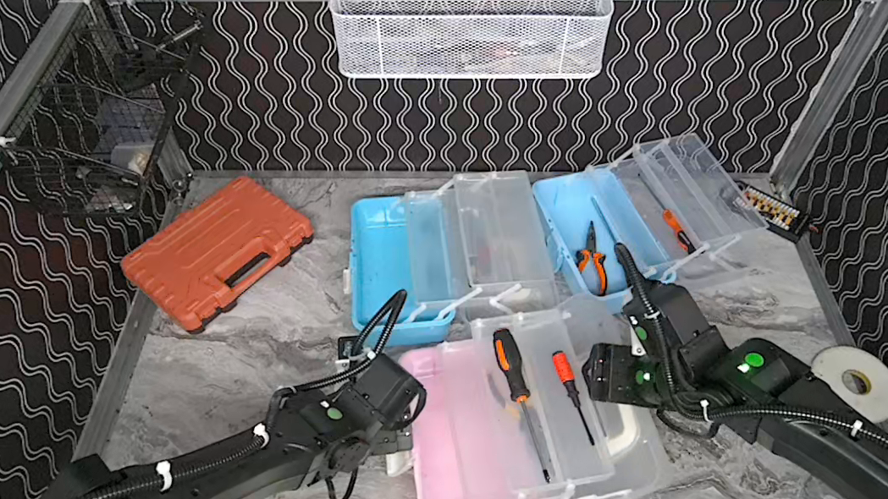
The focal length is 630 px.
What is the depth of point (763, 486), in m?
0.86
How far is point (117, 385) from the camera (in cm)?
99.3
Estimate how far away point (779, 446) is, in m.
0.53
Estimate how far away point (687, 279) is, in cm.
103.0
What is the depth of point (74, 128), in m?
0.94
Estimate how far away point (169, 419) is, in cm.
92.8
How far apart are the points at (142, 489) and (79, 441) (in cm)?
60.5
